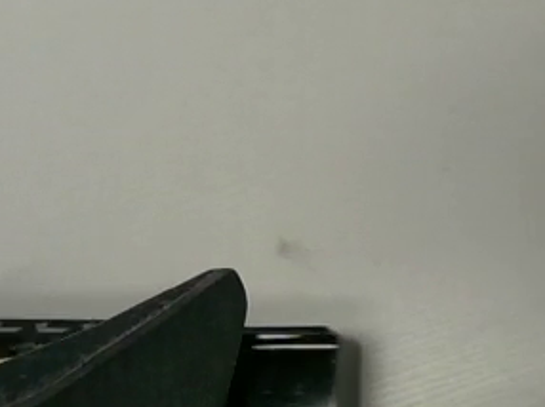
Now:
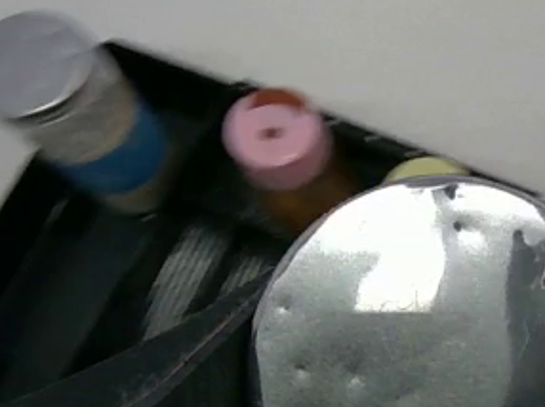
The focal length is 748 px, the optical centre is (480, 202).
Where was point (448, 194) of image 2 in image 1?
moved
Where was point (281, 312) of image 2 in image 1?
moved
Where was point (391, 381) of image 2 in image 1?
out of view
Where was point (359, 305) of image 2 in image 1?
out of view
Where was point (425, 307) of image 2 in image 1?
out of view
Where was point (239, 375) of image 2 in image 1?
on the gripper
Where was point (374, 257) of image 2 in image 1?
out of view
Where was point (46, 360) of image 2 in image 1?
out of view
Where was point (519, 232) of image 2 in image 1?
out of view
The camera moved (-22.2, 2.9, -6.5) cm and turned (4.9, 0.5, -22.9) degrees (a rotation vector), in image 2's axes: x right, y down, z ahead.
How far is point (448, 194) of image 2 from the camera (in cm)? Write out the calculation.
Same point in image 1: it moved, so can't triangulate
Estimated depth ≈ 11.5 cm
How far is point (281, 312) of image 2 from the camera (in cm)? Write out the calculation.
Same point in image 1: it moved, so can't triangulate
Estimated depth ≈ 11.2 cm
